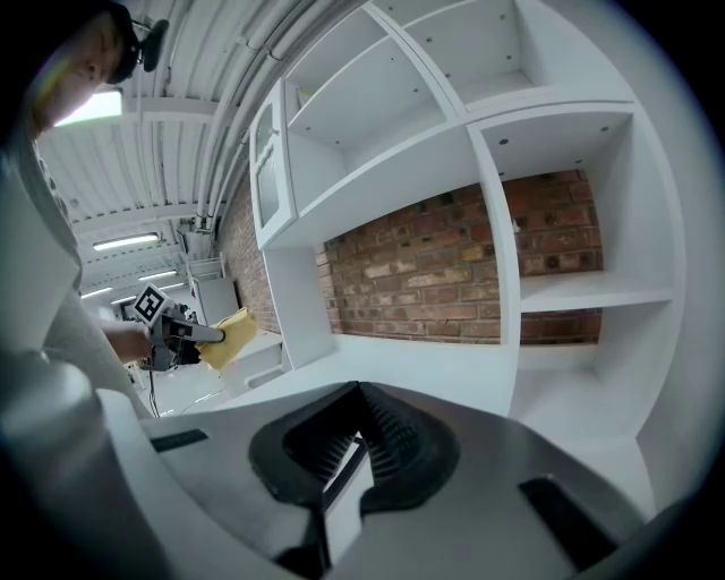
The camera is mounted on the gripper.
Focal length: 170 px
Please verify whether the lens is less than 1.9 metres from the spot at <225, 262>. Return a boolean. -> false
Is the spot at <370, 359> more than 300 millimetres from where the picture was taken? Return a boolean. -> true
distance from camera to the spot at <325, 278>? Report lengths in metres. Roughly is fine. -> ~0.88 metres
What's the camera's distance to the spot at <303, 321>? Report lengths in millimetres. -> ~713 millimetres
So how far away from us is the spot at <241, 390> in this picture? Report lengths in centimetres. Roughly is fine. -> ~92 centimetres
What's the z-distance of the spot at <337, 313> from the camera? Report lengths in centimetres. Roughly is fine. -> ~88 centimetres
